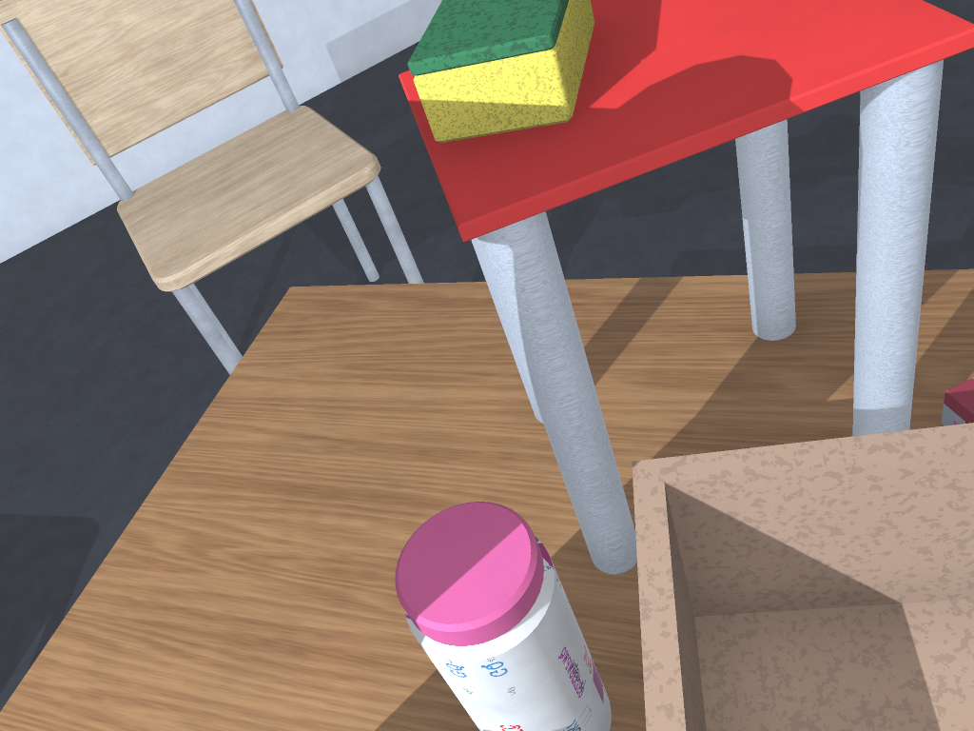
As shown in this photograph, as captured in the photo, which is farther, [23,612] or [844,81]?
[23,612]

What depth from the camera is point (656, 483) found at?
359mm

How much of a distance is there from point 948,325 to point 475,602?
0.392 metres

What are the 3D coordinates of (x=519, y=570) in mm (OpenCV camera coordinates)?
(12, 77, 309)

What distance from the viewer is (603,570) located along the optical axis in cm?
47.1

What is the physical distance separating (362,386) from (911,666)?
0.416 metres

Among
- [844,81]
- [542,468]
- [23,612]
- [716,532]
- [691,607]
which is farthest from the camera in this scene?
[23,612]

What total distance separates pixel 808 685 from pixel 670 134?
269 millimetres

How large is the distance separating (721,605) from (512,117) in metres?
0.266

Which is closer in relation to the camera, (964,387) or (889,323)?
(889,323)

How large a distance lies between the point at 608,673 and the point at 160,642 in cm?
28.9

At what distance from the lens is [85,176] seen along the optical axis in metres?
2.722

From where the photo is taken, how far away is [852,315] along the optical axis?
1.831 feet

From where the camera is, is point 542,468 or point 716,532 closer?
point 716,532

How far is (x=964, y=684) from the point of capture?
375 millimetres

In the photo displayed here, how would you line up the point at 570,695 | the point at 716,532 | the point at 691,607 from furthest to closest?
the point at 691,607
the point at 716,532
the point at 570,695

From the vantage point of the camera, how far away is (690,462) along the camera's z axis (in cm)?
36.2

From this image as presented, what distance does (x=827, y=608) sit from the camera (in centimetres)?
41.8

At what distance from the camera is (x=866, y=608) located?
41.2cm

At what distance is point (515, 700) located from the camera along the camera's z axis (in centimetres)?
33.3

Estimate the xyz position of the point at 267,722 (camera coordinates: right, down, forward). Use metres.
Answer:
(-0.124, 0.202, 0.465)

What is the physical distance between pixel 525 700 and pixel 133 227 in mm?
1432

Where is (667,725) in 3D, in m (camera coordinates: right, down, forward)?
(0.062, 0.125, 0.285)
